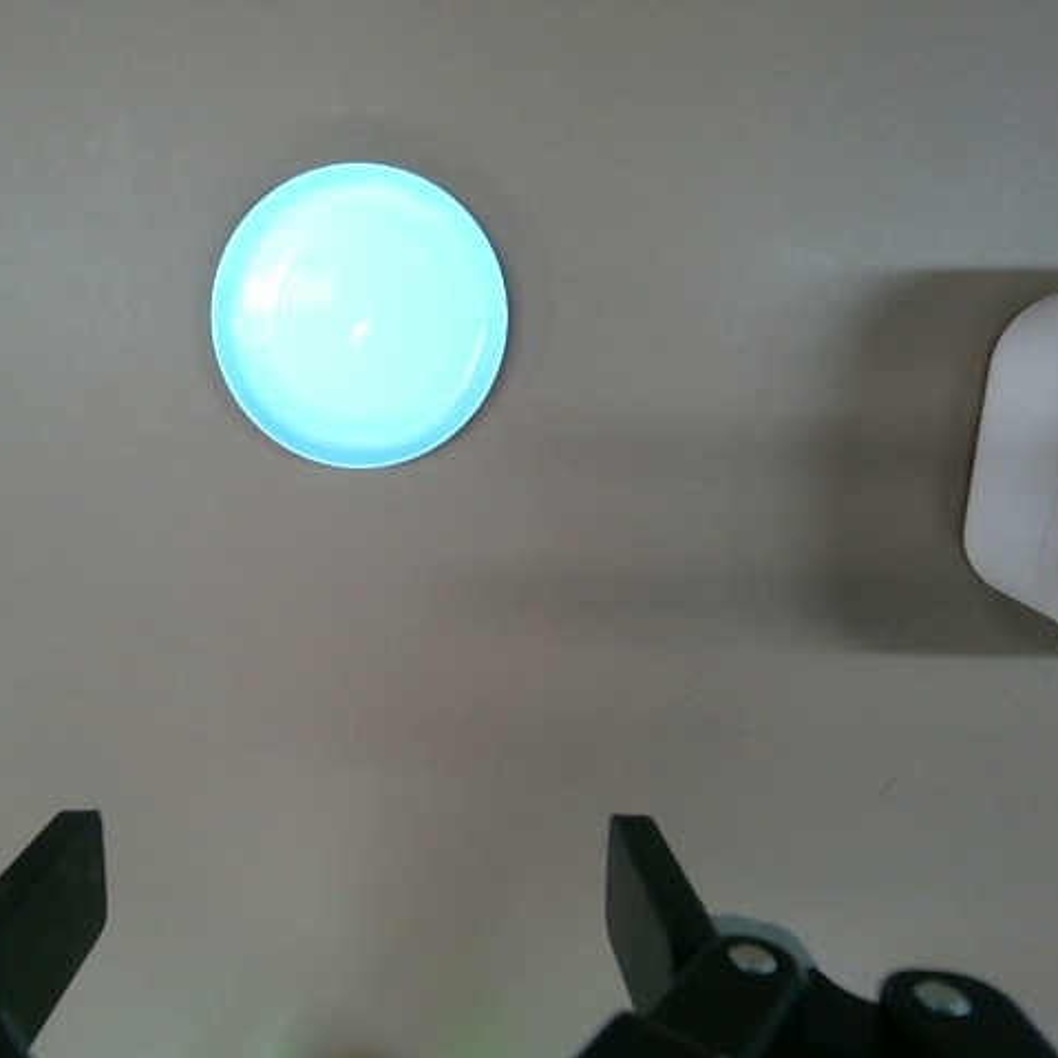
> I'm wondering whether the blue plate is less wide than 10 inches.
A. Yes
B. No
A.
